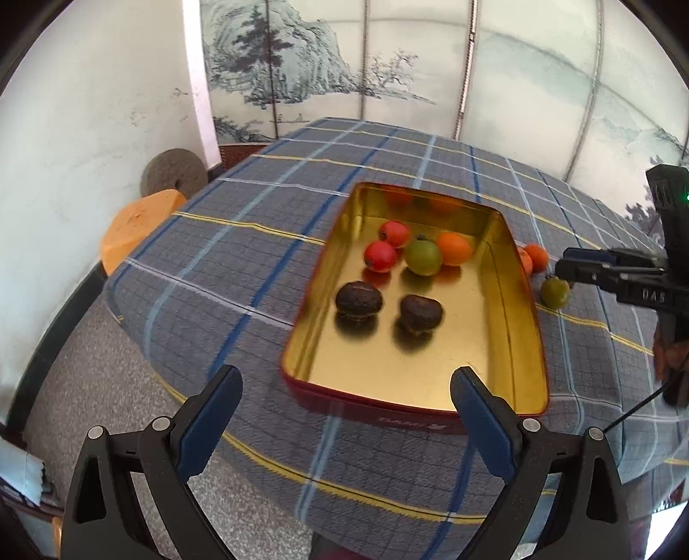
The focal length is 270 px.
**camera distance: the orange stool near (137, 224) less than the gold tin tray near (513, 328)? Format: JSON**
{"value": false}

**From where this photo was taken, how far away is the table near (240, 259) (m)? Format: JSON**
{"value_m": 0.273}

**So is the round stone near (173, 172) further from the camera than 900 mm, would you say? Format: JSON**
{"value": true}

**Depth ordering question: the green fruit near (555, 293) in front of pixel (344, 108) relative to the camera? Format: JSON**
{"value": true}

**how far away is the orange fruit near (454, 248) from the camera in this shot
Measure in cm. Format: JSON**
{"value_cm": 24.9}

